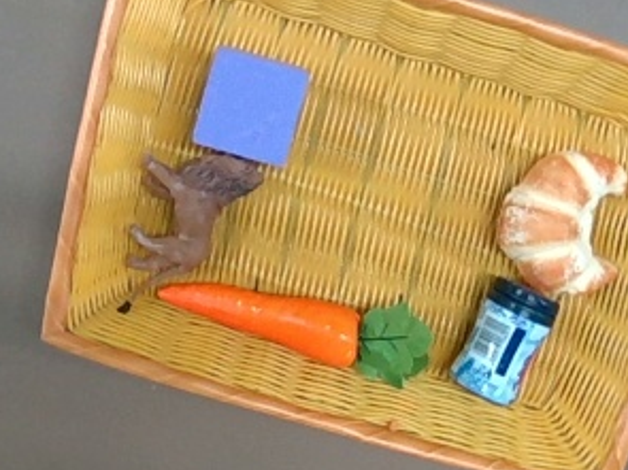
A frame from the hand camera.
**Comparing the purple block at x=252, y=96 with the basket at x=441, y=94, is it an error to call the purple block at x=252, y=96 the larger one?
A: yes
B: no**
A: yes

**Would the basket at x=441, y=94 slide through a gap that the purple block at x=252, y=96 only barely fits through?
A: yes
B: no**
B: no

